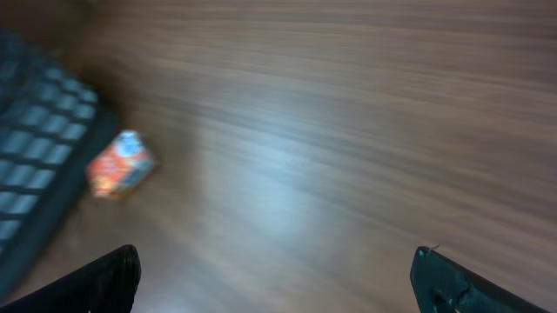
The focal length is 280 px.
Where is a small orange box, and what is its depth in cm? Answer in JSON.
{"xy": [120, 166], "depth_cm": 32.3}
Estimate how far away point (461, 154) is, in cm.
21.0
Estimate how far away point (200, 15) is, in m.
0.408
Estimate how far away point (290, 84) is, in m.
0.298
